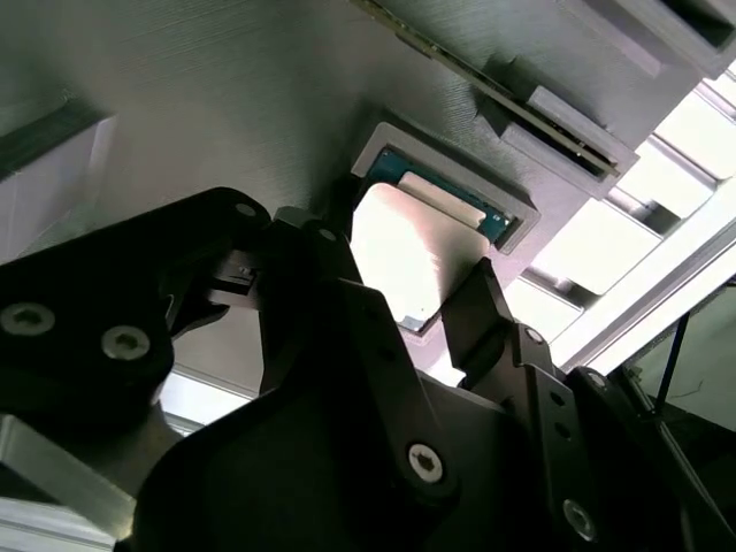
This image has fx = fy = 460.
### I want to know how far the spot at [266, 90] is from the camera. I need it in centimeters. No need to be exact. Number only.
13

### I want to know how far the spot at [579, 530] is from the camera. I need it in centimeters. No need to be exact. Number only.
7

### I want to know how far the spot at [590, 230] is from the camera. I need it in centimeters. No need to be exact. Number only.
16

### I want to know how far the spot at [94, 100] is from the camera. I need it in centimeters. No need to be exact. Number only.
13

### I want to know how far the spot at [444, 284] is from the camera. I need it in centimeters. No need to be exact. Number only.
15

